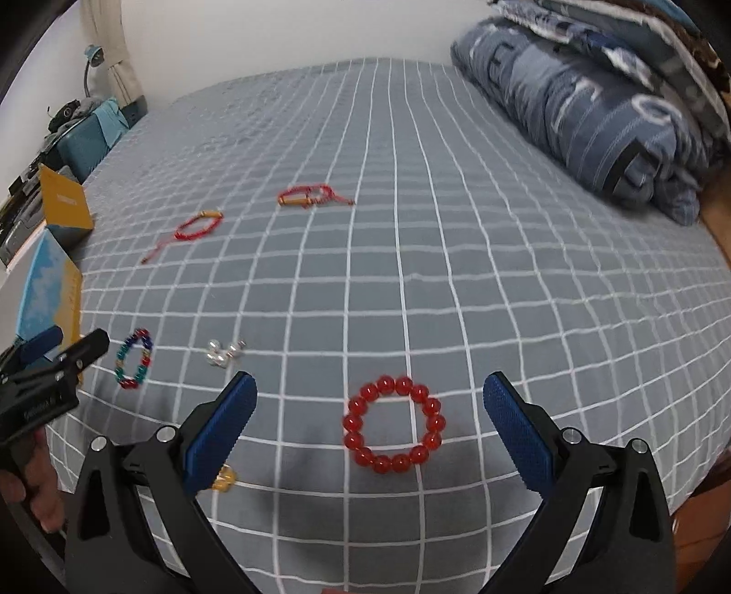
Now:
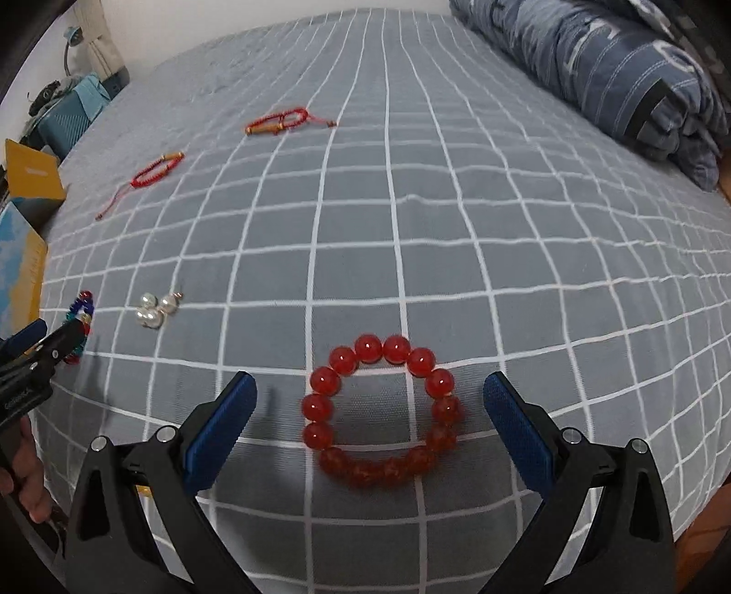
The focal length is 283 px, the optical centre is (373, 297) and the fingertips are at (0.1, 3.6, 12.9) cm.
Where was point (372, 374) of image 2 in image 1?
[388, 401]
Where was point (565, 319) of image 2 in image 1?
[523, 363]
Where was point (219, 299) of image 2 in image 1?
[278, 349]
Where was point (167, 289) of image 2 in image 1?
[230, 338]
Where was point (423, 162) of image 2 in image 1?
[424, 243]
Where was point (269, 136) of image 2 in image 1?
[299, 209]
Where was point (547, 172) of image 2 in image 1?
[522, 245]
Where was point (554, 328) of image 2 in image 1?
[514, 370]
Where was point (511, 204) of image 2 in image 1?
[489, 278]
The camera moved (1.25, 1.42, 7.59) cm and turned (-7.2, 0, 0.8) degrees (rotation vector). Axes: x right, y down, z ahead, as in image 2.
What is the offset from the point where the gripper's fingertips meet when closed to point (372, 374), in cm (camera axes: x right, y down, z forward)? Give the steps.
Same point in image 1: (388, 401)
Lens distortion: small
Corrected for the turn = (388, 401) rotated by (7.2, 0, -0.8) degrees = (389, 362)
Disparity in x = 389 - 372 = 17 px
Pixels from centre = 389 - 373 = 16 px
Depth = (focal length * move right - pixels from centre * move ahead) / disparity = (283 * 1.25 - 16 * 7.59) / 17 = (353.75 - 121.44) / 17 = 232.31 / 17 = 13.7 cm
Right of the camera = (x - centre x) * depth / focal length = (372 - 373) * 13.7 / 283 = 0.0 cm
Down from the camera = (y - centre y) * depth / focal length = (374 - 297) * 13.7 / 283 = 3.7 cm
From the fingertips = (right, down, depth) - fingertips = (0.0, 3.7, 13.7) - (0.1, 3.6, 12.9) = (-0.1, 0.1, 0.8) cm
Between the fingers? maybe
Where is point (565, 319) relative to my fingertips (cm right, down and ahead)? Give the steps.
Same point in image 1: (523, 363)
Lens distortion: too large to triangulate
Estimated depth: about 13.8 cm
Right of the camera: about 11.4 cm
Down from the camera: about 1.3 cm
From the fingertips = (right, down, depth) - fingertips = (11.4, 1.3, 13.8) - (0.1, 3.6, 12.9) = (11.3, -2.3, 0.9) cm
Between the fingers? no
